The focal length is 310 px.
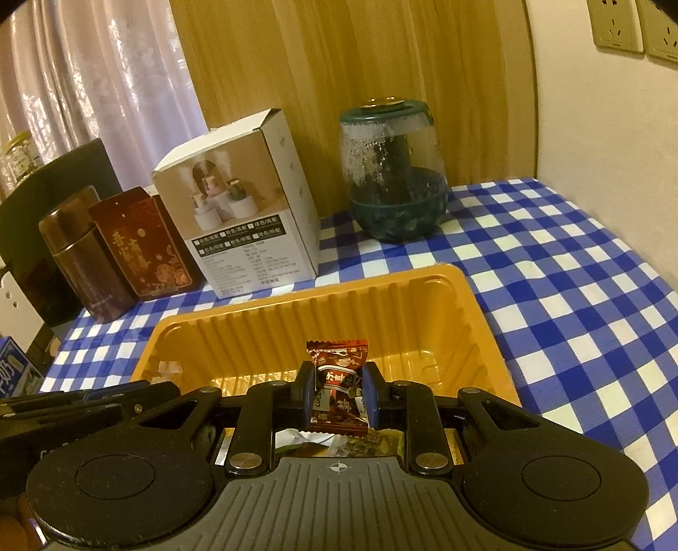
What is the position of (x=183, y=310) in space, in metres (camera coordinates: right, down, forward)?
(-0.205, 0.022, 0.385)

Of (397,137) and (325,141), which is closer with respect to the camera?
(397,137)

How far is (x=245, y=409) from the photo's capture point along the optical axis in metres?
0.076

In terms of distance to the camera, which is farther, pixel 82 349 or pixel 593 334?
pixel 82 349

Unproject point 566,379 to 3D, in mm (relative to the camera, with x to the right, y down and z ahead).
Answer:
(181, 69, 198)

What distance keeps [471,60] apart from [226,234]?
417mm

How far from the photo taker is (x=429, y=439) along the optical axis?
0.209 feet

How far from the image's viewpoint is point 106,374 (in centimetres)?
31.5

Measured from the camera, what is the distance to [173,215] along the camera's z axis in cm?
31.1

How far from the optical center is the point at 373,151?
312mm

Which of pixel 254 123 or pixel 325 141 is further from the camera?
pixel 325 141

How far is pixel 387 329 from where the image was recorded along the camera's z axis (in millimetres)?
251

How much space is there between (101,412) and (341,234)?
1.219 ft

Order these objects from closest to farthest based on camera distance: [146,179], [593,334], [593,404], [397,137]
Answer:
[593,404] → [593,334] → [397,137] → [146,179]

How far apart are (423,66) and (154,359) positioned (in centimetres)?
47.6

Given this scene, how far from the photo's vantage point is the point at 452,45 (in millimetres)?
324

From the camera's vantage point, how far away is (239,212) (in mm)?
311

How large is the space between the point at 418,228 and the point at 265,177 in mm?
186

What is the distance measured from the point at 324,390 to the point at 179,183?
0.880 feet

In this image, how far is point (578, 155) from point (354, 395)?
472mm

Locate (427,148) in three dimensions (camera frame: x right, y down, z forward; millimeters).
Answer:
(99, -160, 315)

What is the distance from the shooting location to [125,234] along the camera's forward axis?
1.136 ft

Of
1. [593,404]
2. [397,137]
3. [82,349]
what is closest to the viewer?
[593,404]
